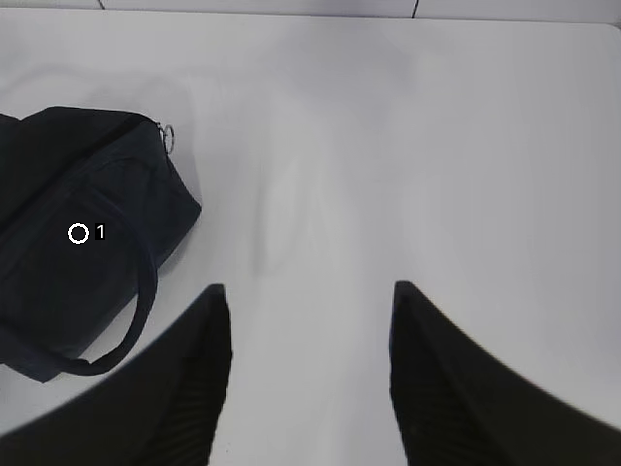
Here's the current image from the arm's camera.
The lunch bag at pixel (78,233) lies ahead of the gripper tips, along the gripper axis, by 23.1 centimetres.
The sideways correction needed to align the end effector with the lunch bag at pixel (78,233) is 17.0 centimetres left.
